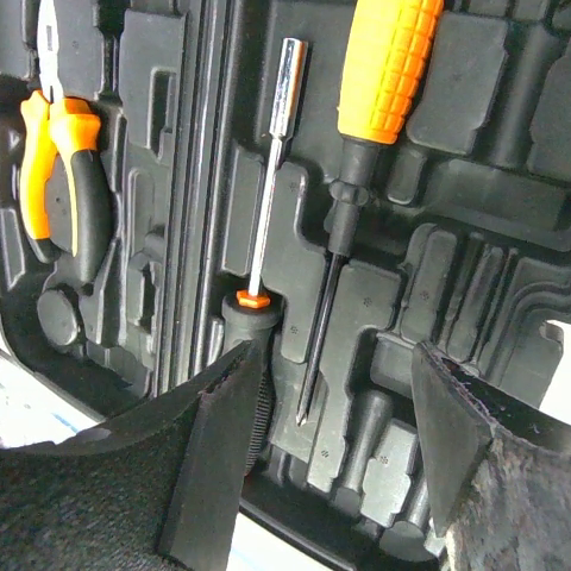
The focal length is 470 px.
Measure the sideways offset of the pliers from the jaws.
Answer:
Left 13.2 cm.
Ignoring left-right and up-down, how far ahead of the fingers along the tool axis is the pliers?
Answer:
Approximately 12.2 cm.
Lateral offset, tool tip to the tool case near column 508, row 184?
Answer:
Right 5.6 cm.
